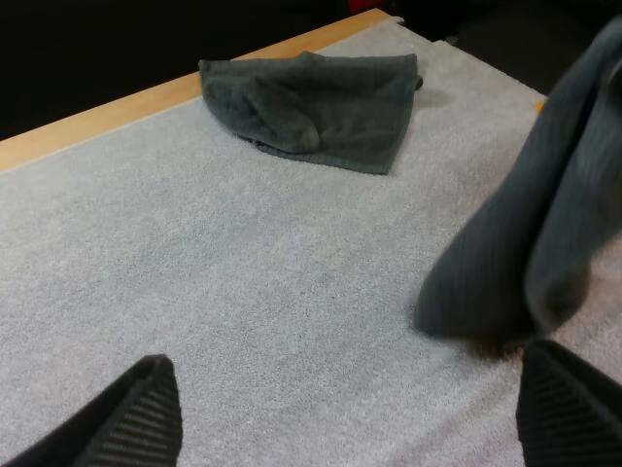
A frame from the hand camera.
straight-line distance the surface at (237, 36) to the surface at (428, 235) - 0.457 m
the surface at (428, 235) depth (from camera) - 0.570 m
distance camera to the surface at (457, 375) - 0.466 m
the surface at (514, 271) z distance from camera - 0.406 m
